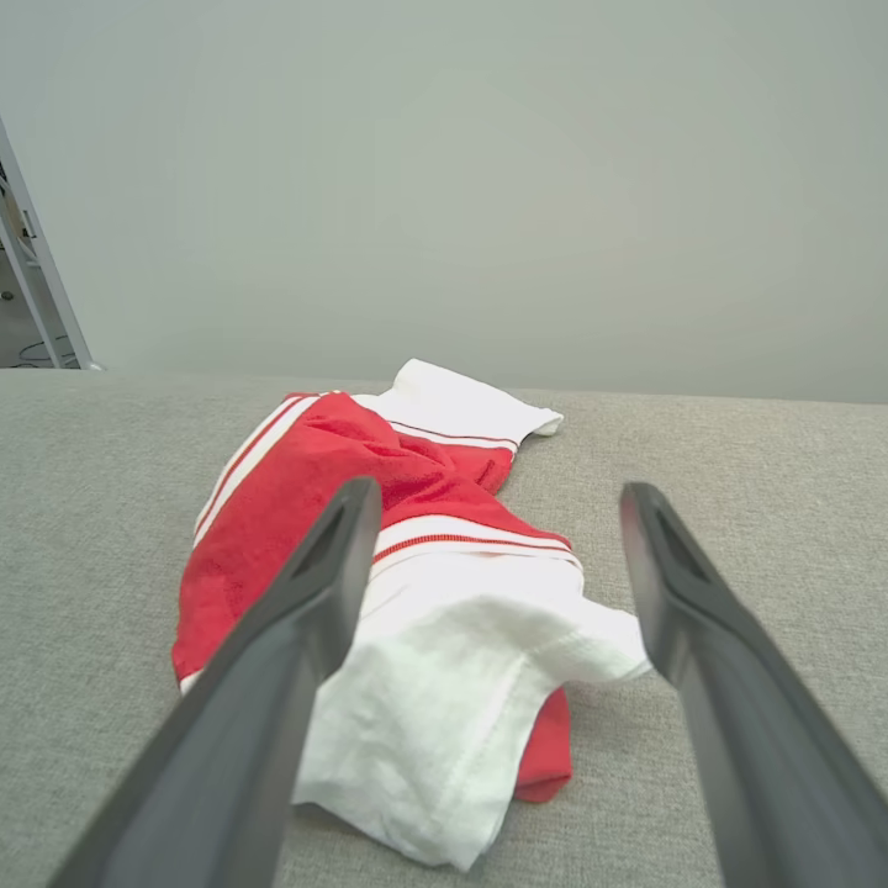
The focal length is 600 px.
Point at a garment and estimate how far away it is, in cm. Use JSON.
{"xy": [438, 723], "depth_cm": 17.6}
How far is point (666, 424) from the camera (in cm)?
41.4
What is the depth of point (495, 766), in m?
0.176
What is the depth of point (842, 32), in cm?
47.2
